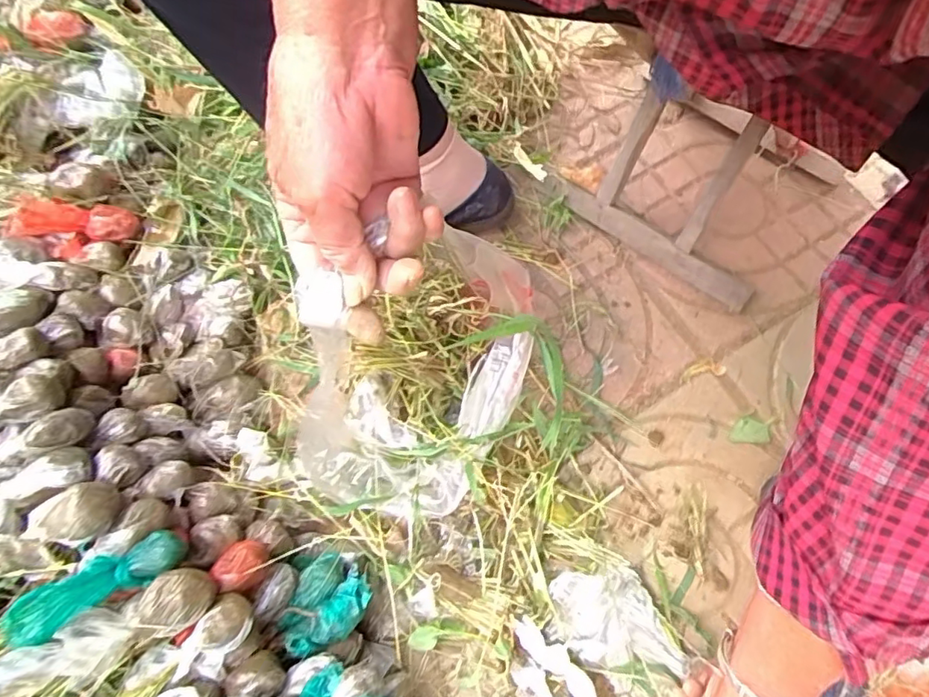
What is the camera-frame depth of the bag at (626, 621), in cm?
50.8
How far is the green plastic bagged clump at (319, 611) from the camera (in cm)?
50.0
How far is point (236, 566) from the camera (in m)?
0.459
